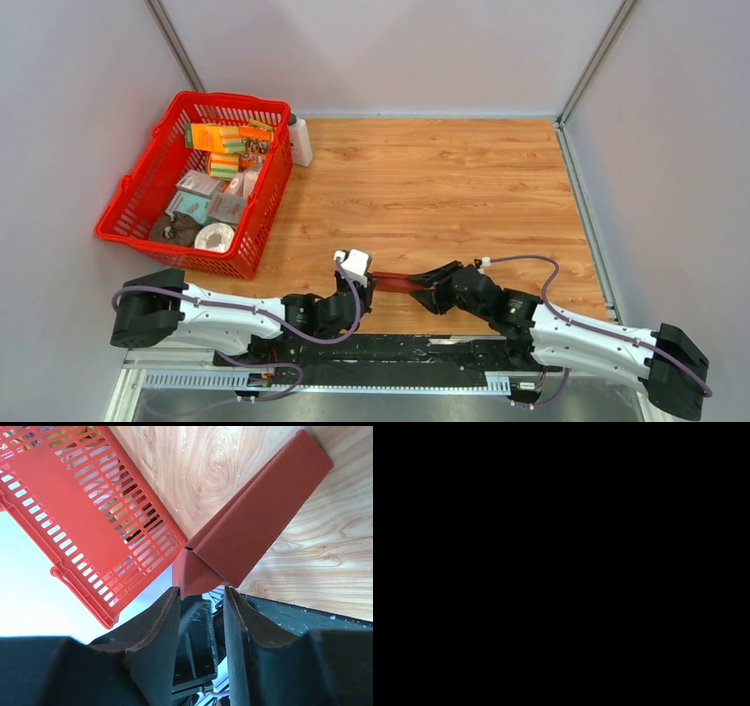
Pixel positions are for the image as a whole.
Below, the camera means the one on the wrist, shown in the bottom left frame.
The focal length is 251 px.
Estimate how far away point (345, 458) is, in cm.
11.5
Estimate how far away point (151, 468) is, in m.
0.415
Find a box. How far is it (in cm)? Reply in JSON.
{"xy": [255, 525], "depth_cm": 12.6}
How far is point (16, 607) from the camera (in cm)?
73.1
